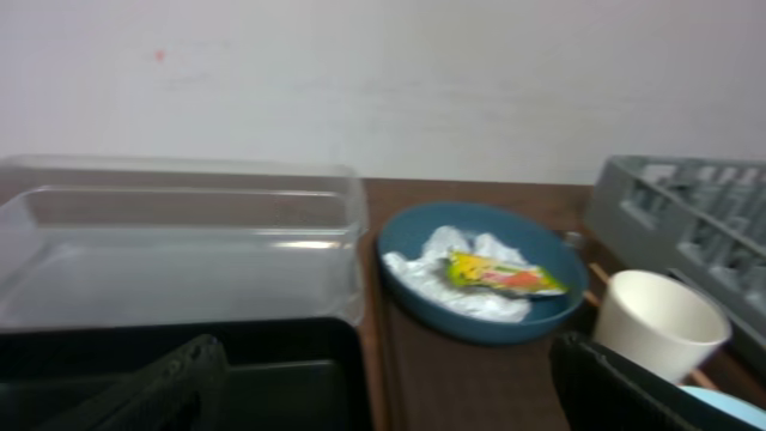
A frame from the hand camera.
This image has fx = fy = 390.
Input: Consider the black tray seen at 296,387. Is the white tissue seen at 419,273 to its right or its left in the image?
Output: Right.
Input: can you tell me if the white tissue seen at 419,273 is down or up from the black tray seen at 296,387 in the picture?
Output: Up.
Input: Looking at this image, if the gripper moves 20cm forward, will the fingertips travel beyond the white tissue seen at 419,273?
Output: No.
